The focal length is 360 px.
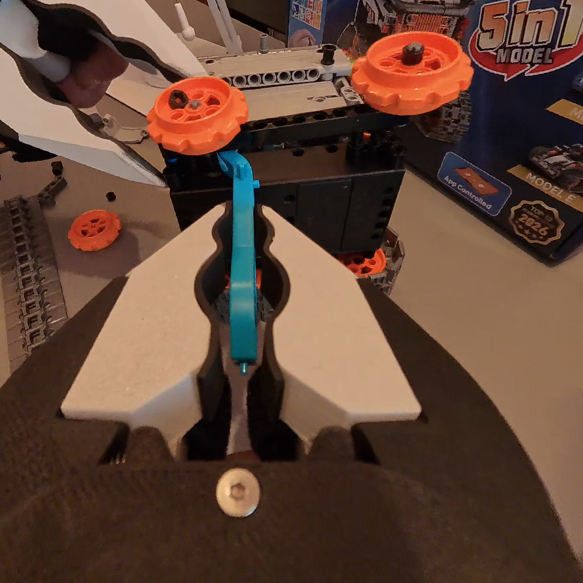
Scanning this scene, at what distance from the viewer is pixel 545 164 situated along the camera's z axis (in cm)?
22.9

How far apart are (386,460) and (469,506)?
1.1 centimetres

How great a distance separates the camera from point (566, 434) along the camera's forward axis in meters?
0.21

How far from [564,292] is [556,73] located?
13.0 centimetres

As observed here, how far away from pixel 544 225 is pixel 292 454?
20.8 cm

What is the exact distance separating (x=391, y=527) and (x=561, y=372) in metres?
0.22

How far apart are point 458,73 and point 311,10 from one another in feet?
0.88

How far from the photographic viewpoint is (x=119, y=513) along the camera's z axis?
0.161 feet

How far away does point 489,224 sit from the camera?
284 millimetres

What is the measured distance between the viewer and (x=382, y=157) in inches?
6.13

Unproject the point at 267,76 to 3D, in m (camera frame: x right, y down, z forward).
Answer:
(-0.012, -0.107, 0.166)

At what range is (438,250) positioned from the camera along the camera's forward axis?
270 mm

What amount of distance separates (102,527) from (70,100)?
225mm

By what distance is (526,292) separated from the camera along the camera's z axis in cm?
25.4

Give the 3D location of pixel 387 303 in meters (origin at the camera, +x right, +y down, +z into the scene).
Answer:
(0.022, 0.002, 0.092)

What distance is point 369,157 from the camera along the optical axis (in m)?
0.16

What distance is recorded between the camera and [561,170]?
0.22 metres

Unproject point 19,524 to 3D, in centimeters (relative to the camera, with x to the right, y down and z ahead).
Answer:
(-3.5, 2.9, 4.6)
